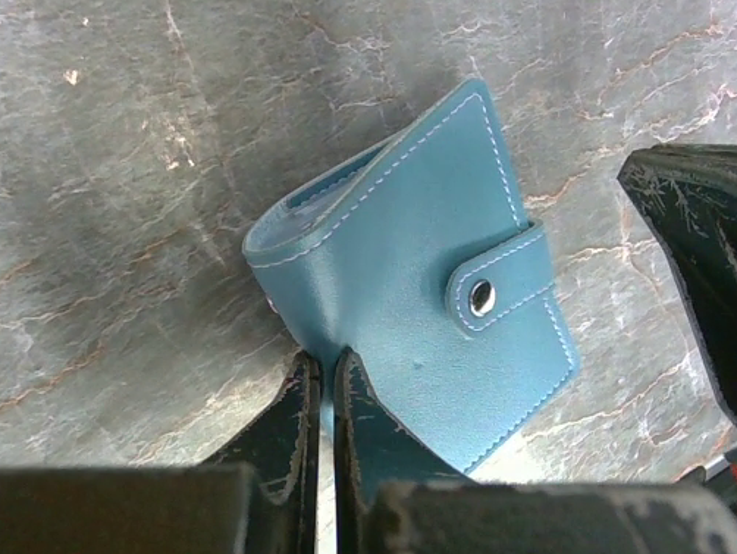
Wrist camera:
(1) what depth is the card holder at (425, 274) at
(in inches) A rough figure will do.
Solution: 6 inches.
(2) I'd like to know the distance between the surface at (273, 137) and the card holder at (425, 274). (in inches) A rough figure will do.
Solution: 2 inches.
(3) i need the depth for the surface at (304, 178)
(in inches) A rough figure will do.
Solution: 6 inches.
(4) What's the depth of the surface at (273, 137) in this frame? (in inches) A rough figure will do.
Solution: 5 inches.
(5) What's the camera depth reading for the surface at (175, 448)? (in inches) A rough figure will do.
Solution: 6 inches.
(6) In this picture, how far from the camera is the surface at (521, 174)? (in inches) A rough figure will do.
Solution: 7 inches.
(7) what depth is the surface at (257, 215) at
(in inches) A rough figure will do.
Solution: 6 inches.
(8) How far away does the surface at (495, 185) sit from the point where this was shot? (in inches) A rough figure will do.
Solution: 6 inches.
